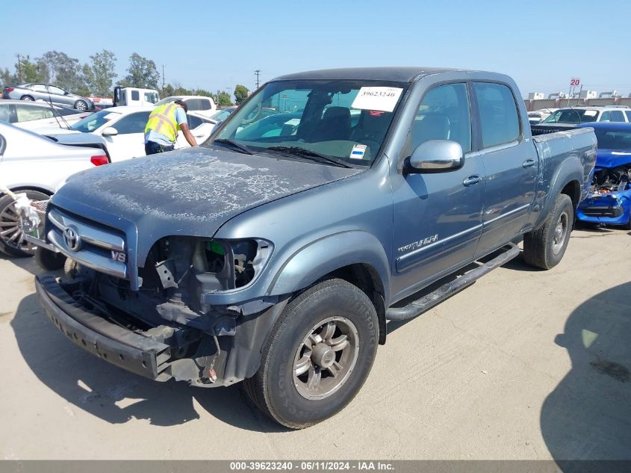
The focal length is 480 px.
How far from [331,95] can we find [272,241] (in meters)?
1.69

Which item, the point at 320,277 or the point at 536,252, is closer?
the point at 320,277

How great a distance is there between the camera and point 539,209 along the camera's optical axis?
4.79 m

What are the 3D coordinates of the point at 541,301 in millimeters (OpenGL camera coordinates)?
(2197, -633, -4668)

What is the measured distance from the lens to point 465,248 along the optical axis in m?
3.81

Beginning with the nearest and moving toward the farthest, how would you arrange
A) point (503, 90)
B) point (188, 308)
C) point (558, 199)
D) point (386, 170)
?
1. point (188, 308)
2. point (386, 170)
3. point (503, 90)
4. point (558, 199)

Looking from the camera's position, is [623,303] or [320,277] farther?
[623,303]

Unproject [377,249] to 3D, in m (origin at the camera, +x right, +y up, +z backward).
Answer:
(0.37, -0.08, -2.87)

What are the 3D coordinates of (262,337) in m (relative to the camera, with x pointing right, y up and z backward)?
(-0.27, -0.51, -2.41)

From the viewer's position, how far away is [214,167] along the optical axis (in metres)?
3.12

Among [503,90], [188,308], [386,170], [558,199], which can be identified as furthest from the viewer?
[558,199]

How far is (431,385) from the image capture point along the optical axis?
3.27 meters

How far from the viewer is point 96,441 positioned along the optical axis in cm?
265

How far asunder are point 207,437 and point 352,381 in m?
0.91

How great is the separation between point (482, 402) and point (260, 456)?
148 cm

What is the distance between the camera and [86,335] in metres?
2.47

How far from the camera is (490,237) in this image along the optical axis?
13.5 ft

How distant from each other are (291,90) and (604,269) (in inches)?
167

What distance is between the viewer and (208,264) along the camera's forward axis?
95.7 inches

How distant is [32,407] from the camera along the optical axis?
2904mm

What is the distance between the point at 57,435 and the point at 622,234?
7.68m

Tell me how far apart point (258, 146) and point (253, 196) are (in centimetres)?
112

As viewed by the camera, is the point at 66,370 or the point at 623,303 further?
the point at 623,303
